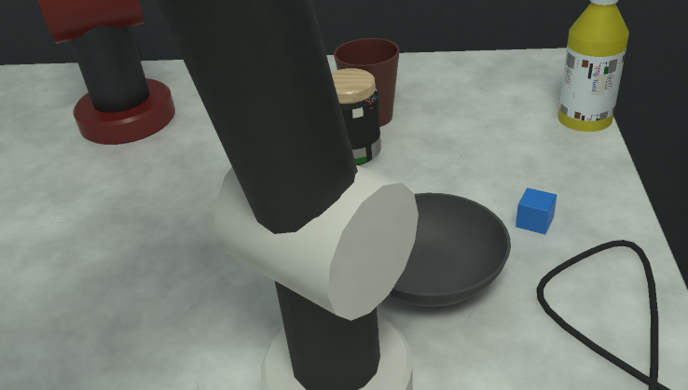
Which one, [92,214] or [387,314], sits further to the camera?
[92,214]

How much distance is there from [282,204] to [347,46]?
0.517 metres

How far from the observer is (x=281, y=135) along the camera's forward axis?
12.73 inches

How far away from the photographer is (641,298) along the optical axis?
1.867 ft

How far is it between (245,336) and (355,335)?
6.46 inches

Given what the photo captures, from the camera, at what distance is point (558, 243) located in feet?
2.084

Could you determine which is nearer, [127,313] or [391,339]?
[391,339]

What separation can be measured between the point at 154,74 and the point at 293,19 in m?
0.797

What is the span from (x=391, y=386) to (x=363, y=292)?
4.50 inches

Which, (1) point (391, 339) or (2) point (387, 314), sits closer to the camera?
(1) point (391, 339)

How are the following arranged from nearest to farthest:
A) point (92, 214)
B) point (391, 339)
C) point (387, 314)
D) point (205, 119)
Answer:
point (391, 339) < point (387, 314) < point (92, 214) < point (205, 119)

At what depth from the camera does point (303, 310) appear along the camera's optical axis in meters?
0.422

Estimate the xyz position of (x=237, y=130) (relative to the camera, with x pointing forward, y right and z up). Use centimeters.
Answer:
(32.3, -5.3, 3.2)

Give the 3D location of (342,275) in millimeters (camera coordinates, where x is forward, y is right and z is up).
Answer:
(371, -1, -46)

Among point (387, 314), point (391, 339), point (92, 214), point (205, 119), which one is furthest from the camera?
point (205, 119)

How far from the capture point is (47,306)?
0.623m

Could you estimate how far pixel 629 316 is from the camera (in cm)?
55.3

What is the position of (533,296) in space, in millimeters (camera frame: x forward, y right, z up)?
(582, 170, -91)

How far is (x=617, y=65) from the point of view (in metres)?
0.745

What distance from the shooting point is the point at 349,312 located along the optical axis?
391mm

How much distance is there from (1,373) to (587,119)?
677mm

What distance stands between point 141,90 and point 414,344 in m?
0.532

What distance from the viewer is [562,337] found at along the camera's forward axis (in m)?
0.542
